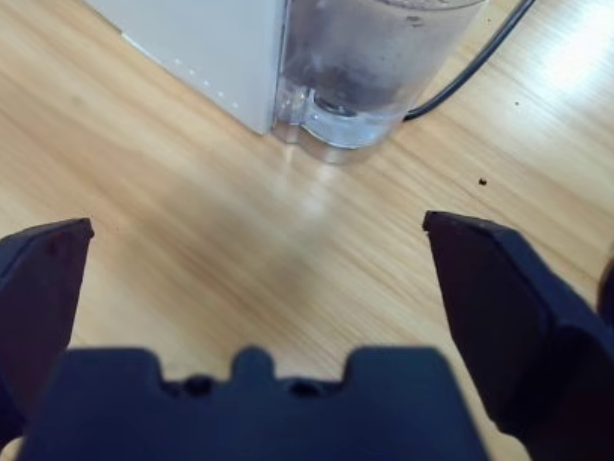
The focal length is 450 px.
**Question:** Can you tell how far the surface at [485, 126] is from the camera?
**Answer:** 0.319m

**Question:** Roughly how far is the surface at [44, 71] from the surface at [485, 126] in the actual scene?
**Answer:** 0.301m

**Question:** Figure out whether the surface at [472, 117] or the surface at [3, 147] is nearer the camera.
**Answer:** the surface at [3, 147]

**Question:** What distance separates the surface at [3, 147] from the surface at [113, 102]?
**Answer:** 0.076m

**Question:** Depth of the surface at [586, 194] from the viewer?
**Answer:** 0.316m

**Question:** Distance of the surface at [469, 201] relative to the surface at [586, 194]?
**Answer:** 0.079m

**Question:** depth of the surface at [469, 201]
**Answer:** 0.304m

